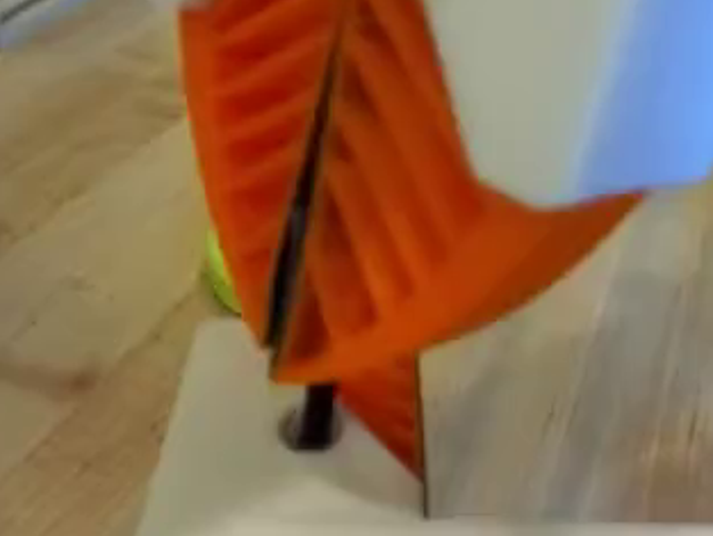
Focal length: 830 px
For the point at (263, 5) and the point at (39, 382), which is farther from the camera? point at (39, 382)
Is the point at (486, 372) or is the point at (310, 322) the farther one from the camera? point at (486, 372)
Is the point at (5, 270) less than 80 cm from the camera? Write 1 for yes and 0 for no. 1
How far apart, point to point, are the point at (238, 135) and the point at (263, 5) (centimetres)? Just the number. 2.4
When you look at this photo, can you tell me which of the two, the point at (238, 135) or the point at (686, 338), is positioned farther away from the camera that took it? point at (686, 338)
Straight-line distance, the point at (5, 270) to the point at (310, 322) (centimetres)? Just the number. 31.7
